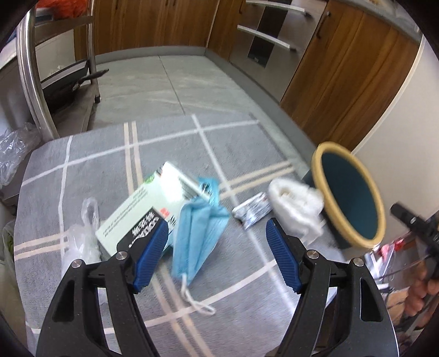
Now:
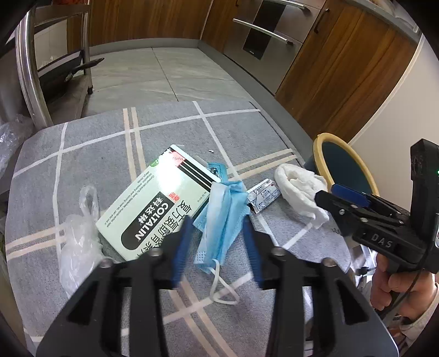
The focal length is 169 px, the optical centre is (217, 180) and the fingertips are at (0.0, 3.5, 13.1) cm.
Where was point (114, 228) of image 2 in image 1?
[111, 238]
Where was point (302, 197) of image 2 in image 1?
[292, 213]
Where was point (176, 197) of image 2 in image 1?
[166, 213]
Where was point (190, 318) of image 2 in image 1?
[176, 322]
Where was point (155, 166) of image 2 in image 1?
[150, 182]
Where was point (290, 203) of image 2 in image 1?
[281, 218]
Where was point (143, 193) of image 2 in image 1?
[138, 207]
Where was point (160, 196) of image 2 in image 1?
[152, 211]
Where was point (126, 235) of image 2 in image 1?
[121, 245]
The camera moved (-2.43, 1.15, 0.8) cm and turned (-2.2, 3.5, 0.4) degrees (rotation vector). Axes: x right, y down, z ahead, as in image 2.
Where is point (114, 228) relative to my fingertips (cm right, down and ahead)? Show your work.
In image 1: (111, 238)
Lens distortion: too large to triangulate
Depth: about 13.4 cm
Right of the camera: about -9.8 cm
Down from the camera: about 4.6 cm
From the fingertips = (right, down, depth) - fingertips = (-9.8, 4.6, 13.4) - (0.0, 3.5, 13.1) = (-9.8, 1.1, 0.3) cm
Between the fingers? no
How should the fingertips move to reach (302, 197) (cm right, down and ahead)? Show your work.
In image 1: (292, 213)
Lens distortion: too large to triangulate
Depth: about 19.3 cm
Right of the camera: about 10.8 cm
Down from the camera: about 2.2 cm
From the fingertips = (right, down, depth) - fingertips = (10.8, 2.2, 19.3) - (0.0, 3.5, 13.1) = (10.8, -1.3, 6.2) cm
Between the fingers? no
